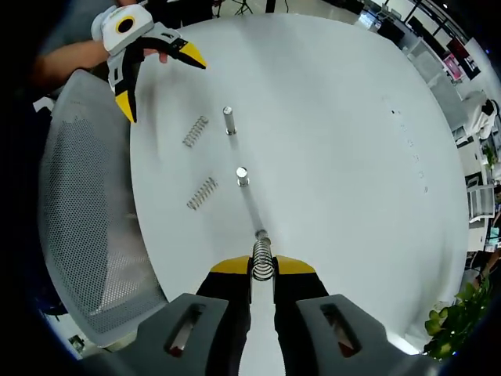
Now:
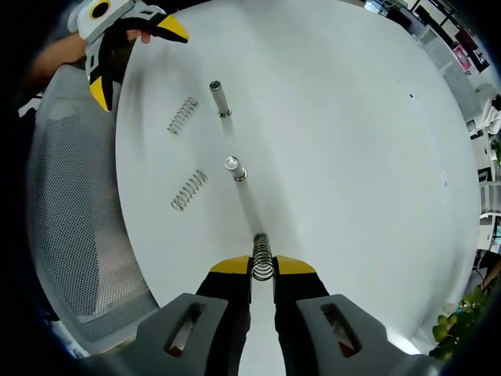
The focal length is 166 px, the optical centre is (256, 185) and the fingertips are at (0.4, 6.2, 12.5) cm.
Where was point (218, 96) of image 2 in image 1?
[228, 118]
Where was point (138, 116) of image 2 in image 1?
[152, 126]
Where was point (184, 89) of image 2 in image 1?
[195, 107]
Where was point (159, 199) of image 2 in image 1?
[174, 201]
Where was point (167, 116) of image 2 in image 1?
[180, 129]
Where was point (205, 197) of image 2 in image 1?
[215, 202]
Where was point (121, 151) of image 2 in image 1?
[136, 158]
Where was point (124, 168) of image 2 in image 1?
[140, 173]
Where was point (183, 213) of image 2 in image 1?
[196, 214]
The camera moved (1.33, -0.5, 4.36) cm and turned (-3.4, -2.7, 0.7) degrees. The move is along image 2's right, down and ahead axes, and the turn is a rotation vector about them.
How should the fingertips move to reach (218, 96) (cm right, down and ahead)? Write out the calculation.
Match in image 1: (228, 118)
Lens distortion: too large to triangulate
Depth ≈ 15.0 cm
Right of the camera ≈ -3.9 cm
Down from the camera ≈ -9.2 cm
From the fingertips = (right, down, depth) − fingertips = (-3.9, -9.2, 15.0) − (0.4, 6.2, 12.5) = (-4.3, -15.4, 2.5) cm
Would closing now pinch that exact spot? no
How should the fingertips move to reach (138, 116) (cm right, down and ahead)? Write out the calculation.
Match in image 1: (152, 126)
Lens distortion: too large to triangulate
Depth ≈ 19.7 cm
Right of the camera ≈ -18.9 cm
Down from the camera ≈ -11.1 cm
From the fingertips = (right, down, depth) − fingertips = (-18.9, -11.1, 19.7) − (0.4, 6.2, 12.5) = (-19.3, -17.3, 7.2) cm
Would closing now pinch that exact spot? no
